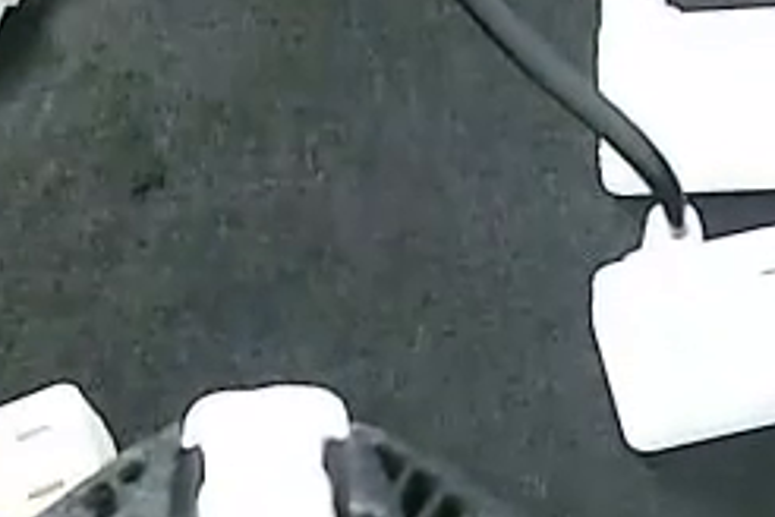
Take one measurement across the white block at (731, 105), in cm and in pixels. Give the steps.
Physical size ≈ 3.4 cm
Edge pixels: (701, 190), (767, 6)
Size in pixels = sqrt((767 - 701)^2 + (190 - 6)^2) = 195 px
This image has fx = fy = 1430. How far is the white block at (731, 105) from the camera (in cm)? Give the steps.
Depth = focal length * physical size / size in pixels = 1430 * 3.4 / 195 = 24.9 cm
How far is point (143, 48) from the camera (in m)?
0.290
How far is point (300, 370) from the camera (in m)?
0.259
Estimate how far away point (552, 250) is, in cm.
26.4
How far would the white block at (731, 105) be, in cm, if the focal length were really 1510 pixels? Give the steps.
Depth = focal length * physical size / size in pixels = 1510 * 3.4 / 195 = 26.3 cm
